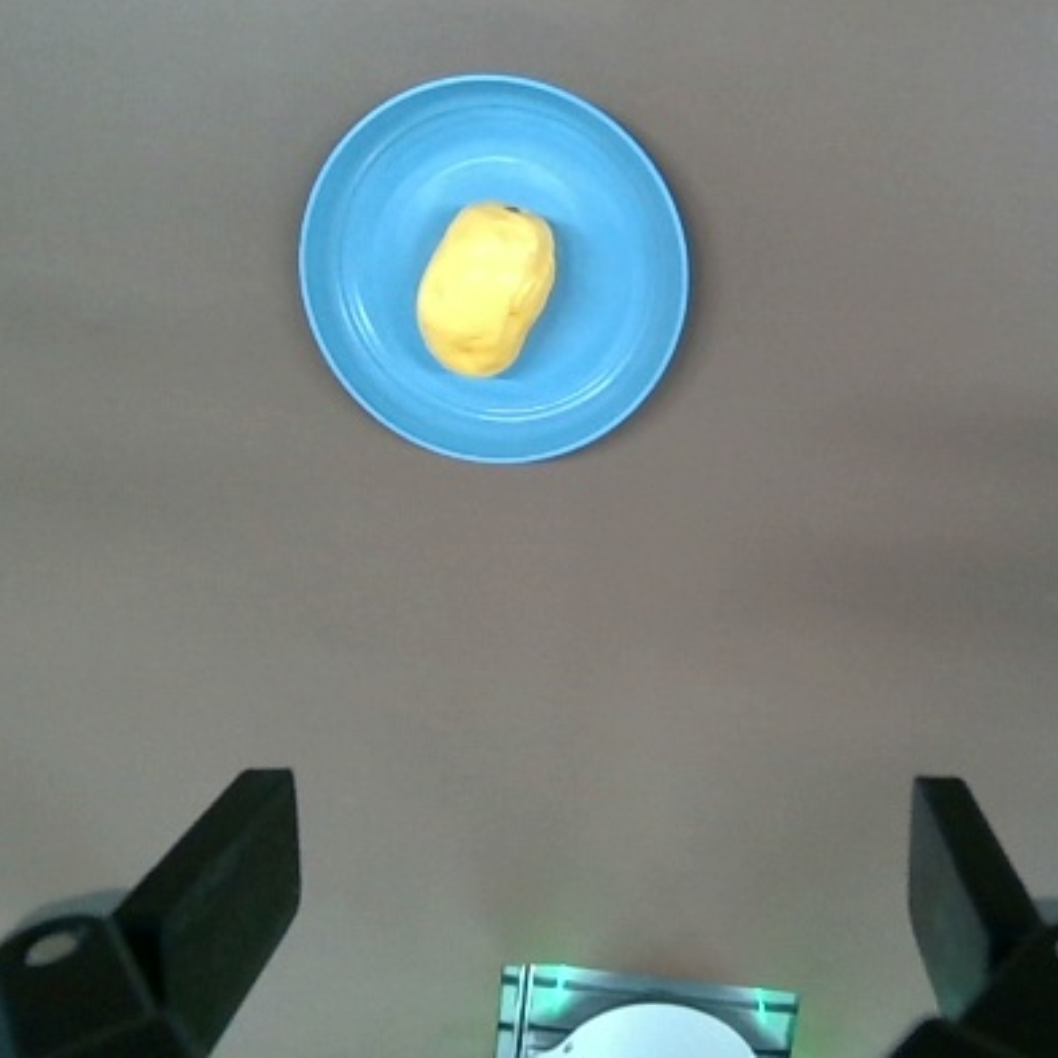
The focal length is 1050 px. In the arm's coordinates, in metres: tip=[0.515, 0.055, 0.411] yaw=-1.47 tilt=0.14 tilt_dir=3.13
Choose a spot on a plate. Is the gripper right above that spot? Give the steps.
Plate: at (623, 372)
Where the gripper would land: (664, 346)
Offset right in the picture: about -0.023 m
Offset up in the picture: about -0.016 m
Picture right, in the arm's axes = (cos(yaw), sin(yaw)) = (cos(-1.47), sin(-1.47)) = (0.101, -0.995)
Picture up, in the arm's axes = (-sin(yaw), cos(yaw)) = (0.995, 0.101)
Move = offset right * picture right + offset up * picture up = -0.023 * (0.101, -0.995) + (-0.016) * (0.995, 0.101) = (-0.018, 0.021) m
Goal = tip + move = (0.515, 0.055) + (-0.018, 0.021) = (0.497, 0.076) m
Length of the move = sqrt((-0.018)^2 + 0.021^2) = 0.028 m
Lined up (within 0.02 m)? 0.028 >= 0.02, so no
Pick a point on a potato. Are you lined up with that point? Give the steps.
Potato: at (485, 289)
Where the gripper would land: (664, 346)
Offset right in the picture: about -0.086 m
Offset up in the picture: about 0.034 m
Picture right, in the arm's axes = (cos(yaw), sin(yaw)) = (cos(-1.47), sin(-1.47)) = (0.101, -0.995)
Picture up, in the arm's axes = (-sin(yaw), cos(yaw)) = (0.995, 0.101)
Move = offset right * picture right + offset up * picture up = -0.086 * (0.101, -0.995) + 0.034 * (0.995, 0.101) = (0.025, 0.089) m
Goal = tip + move = (0.515, 0.055) + (0.025, 0.089) = (0.540, 0.144) m
Length of the move = sqrt(0.025^2 + 0.089^2) = 0.092 m
Lined up (within 0.02 m)? 0.092 >= 0.02, so no
